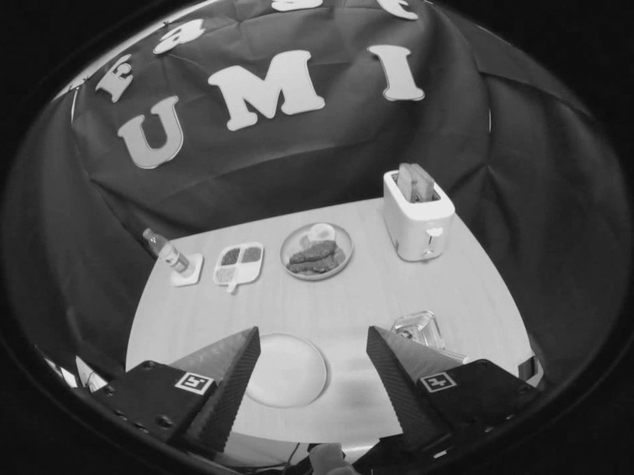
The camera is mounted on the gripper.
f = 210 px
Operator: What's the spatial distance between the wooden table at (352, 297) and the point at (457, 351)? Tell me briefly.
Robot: The distance is about 28.3 centimetres.
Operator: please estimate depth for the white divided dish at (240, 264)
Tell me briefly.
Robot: That's 57.8 centimetres.
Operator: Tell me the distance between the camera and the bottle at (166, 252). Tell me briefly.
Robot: 50.1 centimetres, roughly.
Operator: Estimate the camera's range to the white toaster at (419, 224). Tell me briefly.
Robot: I'd estimate 39.9 centimetres.
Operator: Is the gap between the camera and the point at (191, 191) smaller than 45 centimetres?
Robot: nope
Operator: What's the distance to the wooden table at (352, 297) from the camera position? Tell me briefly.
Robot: Looks like 46.1 centimetres.
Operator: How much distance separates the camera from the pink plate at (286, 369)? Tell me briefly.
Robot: Its depth is about 34.2 centimetres.
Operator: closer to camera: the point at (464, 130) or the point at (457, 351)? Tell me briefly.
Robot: The point at (457, 351) is the nearer one.
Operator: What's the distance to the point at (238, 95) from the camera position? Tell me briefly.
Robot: 50.0 centimetres or so.
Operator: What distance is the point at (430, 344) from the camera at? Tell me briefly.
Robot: The point at (430, 344) sits about 31.9 centimetres away.
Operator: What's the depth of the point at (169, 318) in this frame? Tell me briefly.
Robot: I'd say 47.8 centimetres.
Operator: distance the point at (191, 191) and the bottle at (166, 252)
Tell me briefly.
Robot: Estimated: 35.1 centimetres.
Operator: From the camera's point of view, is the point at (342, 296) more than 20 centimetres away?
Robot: yep
